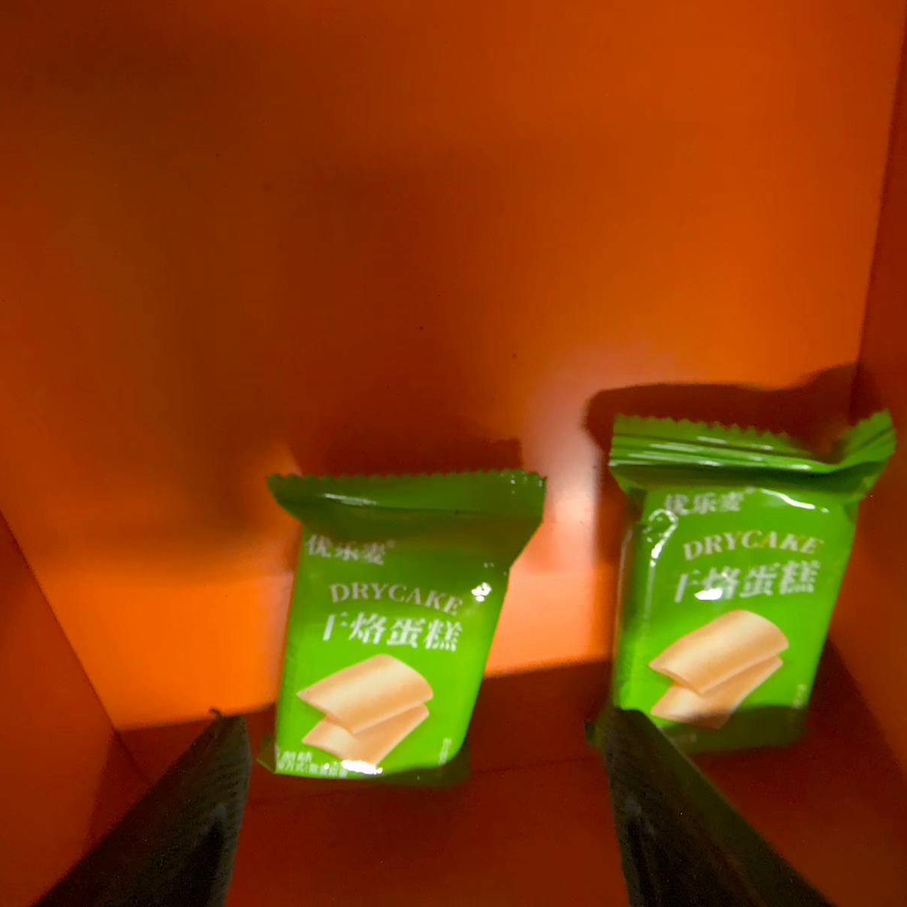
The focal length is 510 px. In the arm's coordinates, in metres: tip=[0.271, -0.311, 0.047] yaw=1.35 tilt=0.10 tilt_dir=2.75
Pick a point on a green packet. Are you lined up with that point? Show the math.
Green packet: at (738, 546)
Where the gripper would land: (427, 671)
Gap right in the image ~ 0.062 m
Gap up in the image ~ 0.028 m
Image right, in the arm's axes = (cos(yaw), sin(yaw)) = (cos(1.35), sin(1.35)) = (0.219, 0.976)
Image up, in the arm's axes = (-sin(yaw), cos(yaw)) = (-0.976, 0.219)
Move = gap right * image right + gap up * image up = 0.062 * (0.219, 0.976) + 0.028 * (-0.976, 0.219) = (-0.014, 0.067) m
New position = tip + move = (0.271, -0.311) + (-0.014, 0.067) = (0.257, -0.244) m
Distance to move = sqrt((-0.014)**2 + 0.067**2) = 0.068 m
Lined up (within 0.02 m)? 0.068 >= 0.02, so no
